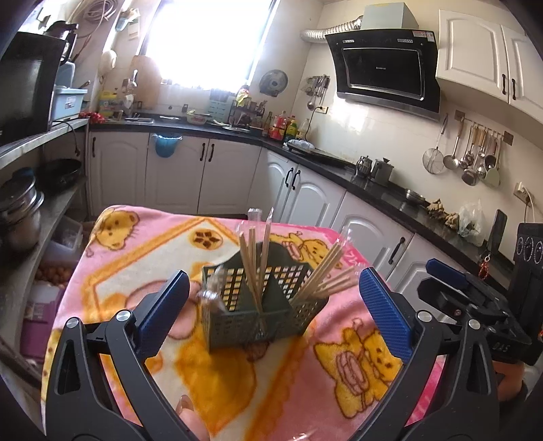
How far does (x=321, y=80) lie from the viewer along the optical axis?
169.0 cm

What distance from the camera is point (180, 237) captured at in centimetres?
49.4

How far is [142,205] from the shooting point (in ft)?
4.15

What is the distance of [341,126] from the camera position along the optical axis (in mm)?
1580

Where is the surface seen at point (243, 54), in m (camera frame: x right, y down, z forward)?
(-0.271, -1.593, 1.595)

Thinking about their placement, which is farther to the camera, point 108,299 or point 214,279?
point 108,299

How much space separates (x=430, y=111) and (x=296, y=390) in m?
1.45

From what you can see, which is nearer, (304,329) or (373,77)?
(304,329)

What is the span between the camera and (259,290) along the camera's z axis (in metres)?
0.28

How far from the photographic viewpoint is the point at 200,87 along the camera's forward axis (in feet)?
5.02

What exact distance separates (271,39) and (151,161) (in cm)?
167.8

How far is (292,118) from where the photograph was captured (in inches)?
73.76

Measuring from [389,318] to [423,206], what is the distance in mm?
1246

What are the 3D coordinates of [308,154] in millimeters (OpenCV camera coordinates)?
(230, -379, 1242)

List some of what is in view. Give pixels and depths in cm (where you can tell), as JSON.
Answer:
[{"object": "caddy", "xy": [261, 315], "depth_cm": 25.2}, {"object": "clear wrapper", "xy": [209, 295]}]

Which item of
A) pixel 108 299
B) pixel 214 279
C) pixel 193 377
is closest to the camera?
pixel 214 279

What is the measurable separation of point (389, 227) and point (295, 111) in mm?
1718

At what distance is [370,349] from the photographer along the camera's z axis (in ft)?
1.06
